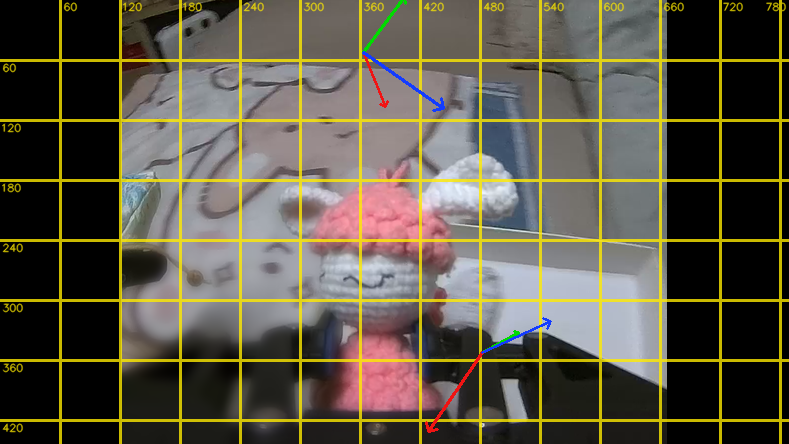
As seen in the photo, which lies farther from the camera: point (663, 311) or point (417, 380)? Point (663, 311).
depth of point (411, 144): 49 cm.
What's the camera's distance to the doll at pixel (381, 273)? 11 cm.
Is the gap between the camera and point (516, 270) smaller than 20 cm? No.
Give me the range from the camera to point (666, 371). 24 cm.
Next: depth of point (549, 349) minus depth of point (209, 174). -40 cm.
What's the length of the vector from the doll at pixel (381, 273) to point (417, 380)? 4 cm.
